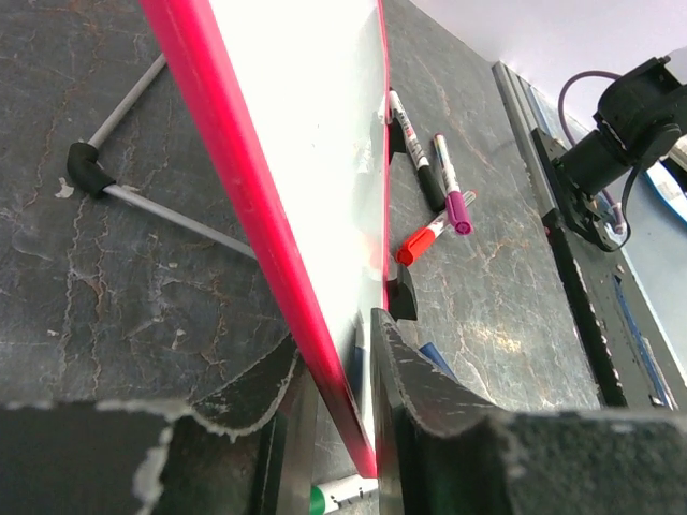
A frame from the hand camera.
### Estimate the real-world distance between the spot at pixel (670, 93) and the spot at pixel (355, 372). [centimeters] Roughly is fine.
50cm

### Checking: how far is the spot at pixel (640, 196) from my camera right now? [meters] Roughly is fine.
0.78m

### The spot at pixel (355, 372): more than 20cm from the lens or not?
No

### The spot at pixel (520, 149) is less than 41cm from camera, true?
No

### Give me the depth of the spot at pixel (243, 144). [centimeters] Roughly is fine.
6cm

